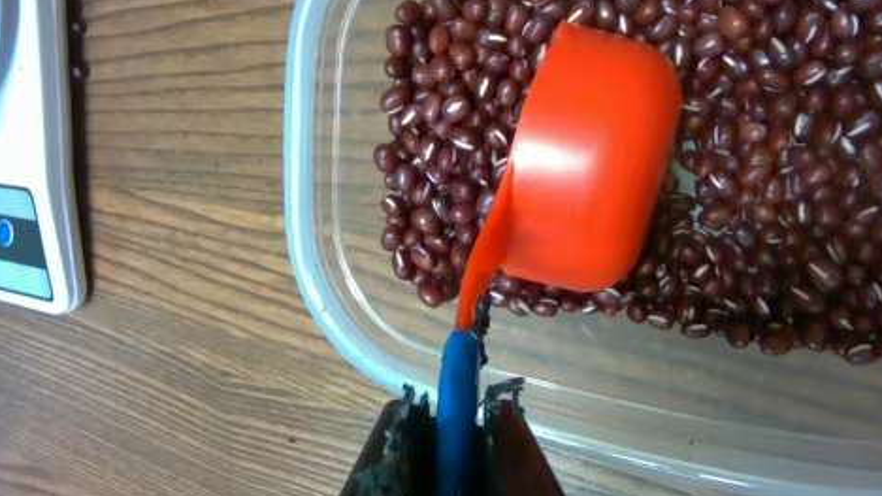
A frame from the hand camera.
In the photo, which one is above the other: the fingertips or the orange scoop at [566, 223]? the orange scoop at [566, 223]
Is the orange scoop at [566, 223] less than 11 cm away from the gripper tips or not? yes
